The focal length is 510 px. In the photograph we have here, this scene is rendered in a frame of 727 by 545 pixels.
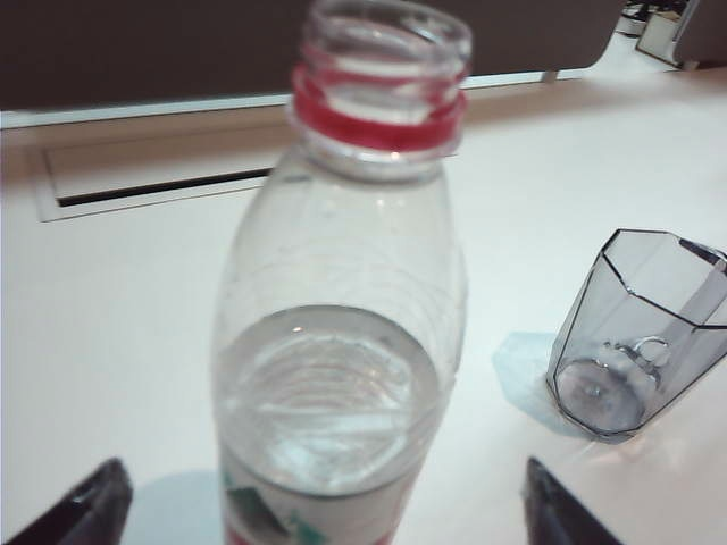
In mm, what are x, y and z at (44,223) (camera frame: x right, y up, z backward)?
(-234, 36, -369)

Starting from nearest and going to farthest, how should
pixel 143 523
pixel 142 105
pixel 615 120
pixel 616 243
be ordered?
1. pixel 143 523
2. pixel 616 243
3. pixel 142 105
4. pixel 615 120

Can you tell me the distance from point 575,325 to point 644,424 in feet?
0.212

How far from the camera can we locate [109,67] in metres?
0.461

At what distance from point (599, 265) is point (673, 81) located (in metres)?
0.850

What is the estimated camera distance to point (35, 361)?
11.04 inches

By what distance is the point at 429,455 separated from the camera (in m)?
0.273

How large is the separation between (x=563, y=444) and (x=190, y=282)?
253mm

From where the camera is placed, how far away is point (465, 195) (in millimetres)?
495

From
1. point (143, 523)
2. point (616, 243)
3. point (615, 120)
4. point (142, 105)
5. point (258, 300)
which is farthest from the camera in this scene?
point (615, 120)

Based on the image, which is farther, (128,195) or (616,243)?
(128,195)

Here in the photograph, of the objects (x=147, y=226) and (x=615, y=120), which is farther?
(x=615, y=120)

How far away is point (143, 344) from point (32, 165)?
229 millimetres

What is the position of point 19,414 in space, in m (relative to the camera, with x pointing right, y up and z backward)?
(-0.174, -0.070, -0.255)

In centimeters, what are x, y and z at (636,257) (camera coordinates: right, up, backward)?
(15.0, 1.0, -29.5)

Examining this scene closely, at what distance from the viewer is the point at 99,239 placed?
14.40 inches

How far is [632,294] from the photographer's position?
0.794ft

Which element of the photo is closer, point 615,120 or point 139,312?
point 139,312

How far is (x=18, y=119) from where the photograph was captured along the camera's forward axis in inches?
17.96

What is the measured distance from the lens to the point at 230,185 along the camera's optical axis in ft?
1.458

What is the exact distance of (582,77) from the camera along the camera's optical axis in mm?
852

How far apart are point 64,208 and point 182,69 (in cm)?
19.0

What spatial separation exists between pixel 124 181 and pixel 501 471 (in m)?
0.359
